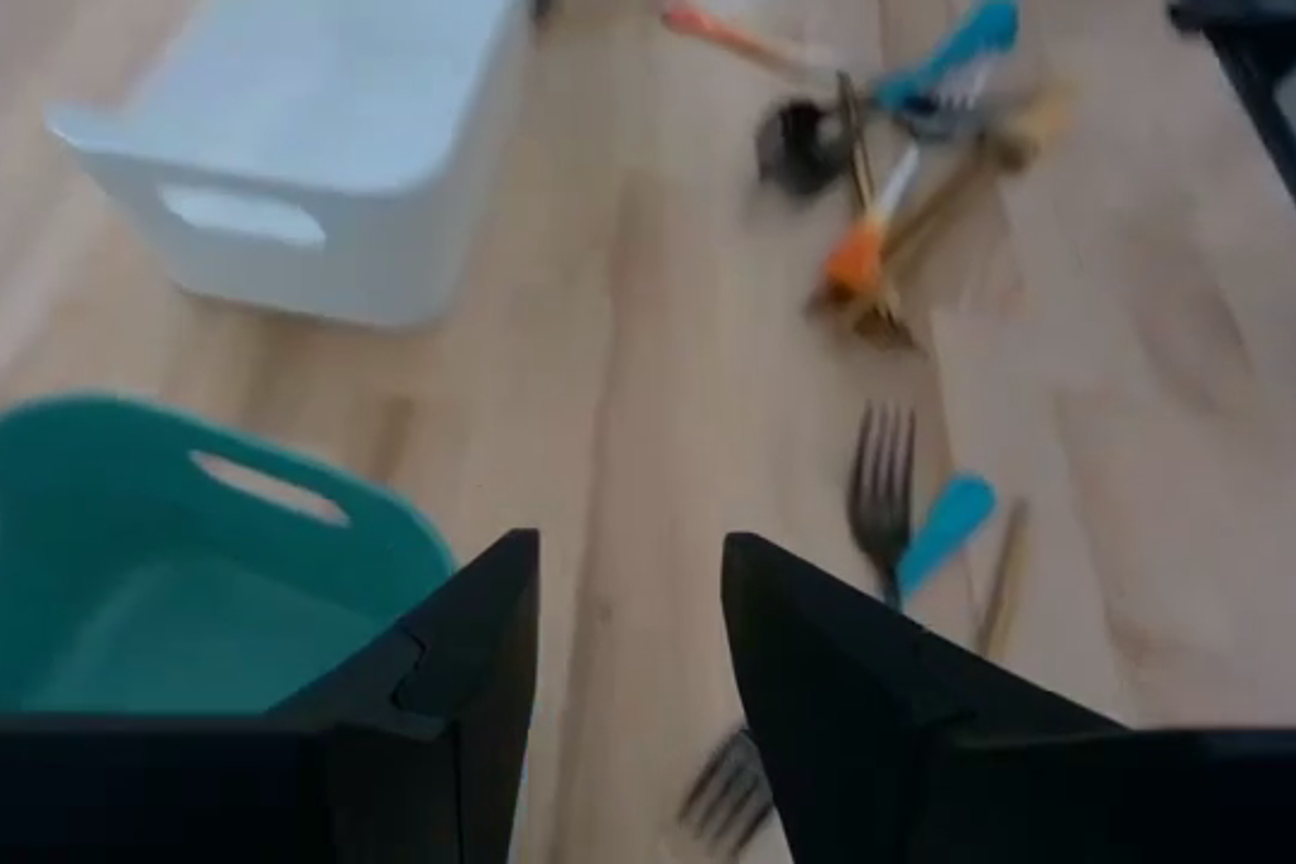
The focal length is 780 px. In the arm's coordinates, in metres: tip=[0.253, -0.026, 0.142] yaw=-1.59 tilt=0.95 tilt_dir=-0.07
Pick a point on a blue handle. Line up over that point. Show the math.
Blue handle: pixel (968, 500)
Where the gripper would land: (577, 788)
Error right in the picture ≈ 0.148 m
Error up in the picture ≈ 0.100 m
Picture right, in the arm's axes = (cos(yaw), sin(yaw)) = (cos(-1.59), sin(-1.59)) = (-0.019, -1.000)
Picture up, in the arm's axes = (-sin(yaw), cos(yaw)) = (1.000, -0.019)
Move = error right * picture right + error up * picture up = 0.148 * (-0.019, -1.000) + 0.100 * (1.000, -0.019) = (0.097, -0.150) m
New position = tip + move = (0.253, -0.026) + (0.097, -0.150) = (0.350, -0.176) m
Distance to move = sqrt(0.097^2 + (-0.150)^2) = 0.179 m
Lined up already (within 0.02 m)? 0.179 >= 0.02, so no
